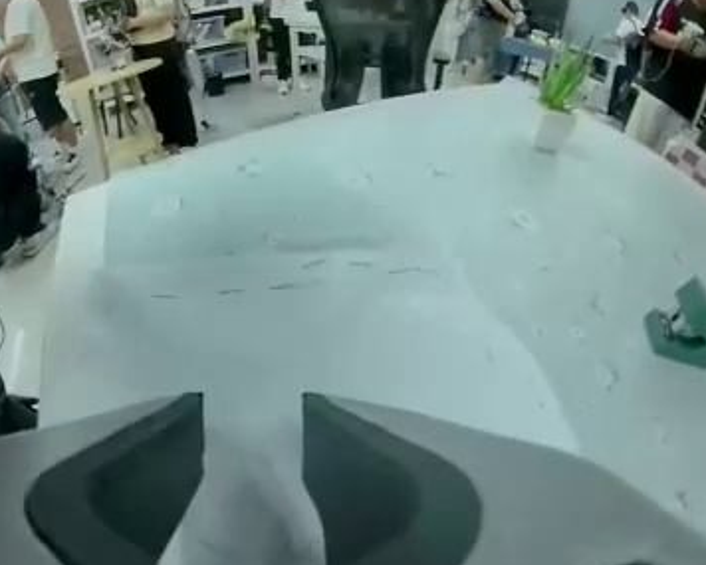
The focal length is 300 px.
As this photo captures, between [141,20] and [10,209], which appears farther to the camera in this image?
[141,20]

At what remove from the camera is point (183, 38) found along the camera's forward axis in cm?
125.8

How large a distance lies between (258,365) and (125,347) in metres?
0.067

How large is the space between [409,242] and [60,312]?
0.703 feet

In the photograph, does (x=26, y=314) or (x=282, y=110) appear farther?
(x=282, y=110)

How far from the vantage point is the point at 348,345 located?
0.137 meters

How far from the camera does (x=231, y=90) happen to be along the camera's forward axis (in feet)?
9.786

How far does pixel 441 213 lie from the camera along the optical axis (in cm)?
21.2

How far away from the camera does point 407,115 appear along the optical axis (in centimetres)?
34.3

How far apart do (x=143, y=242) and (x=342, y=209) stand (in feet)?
0.452

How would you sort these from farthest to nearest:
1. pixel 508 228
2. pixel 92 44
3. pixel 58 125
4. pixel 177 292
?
pixel 92 44 → pixel 58 125 → pixel 508 228 → pixel 177 292

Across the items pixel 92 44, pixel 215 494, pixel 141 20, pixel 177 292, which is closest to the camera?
pixel 215 494

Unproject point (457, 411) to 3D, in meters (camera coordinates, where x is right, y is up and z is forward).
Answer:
(0.044, -0.052, 0.124)

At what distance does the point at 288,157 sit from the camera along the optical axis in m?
0.249

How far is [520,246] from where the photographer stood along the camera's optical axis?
0.198 metres

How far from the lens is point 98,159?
1687mm

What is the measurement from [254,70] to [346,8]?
302.2 cm

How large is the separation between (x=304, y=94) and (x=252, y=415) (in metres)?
3.513

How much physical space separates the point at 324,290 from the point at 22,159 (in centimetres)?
182.2

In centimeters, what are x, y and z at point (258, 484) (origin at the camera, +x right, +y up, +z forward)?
(-2.9, -7.4, 9.4)

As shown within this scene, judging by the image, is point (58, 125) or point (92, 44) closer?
point (58, 125)

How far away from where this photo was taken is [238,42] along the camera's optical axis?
2812 mm

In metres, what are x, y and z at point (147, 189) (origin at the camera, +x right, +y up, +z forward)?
(-0.169, 0.079, 0.201)
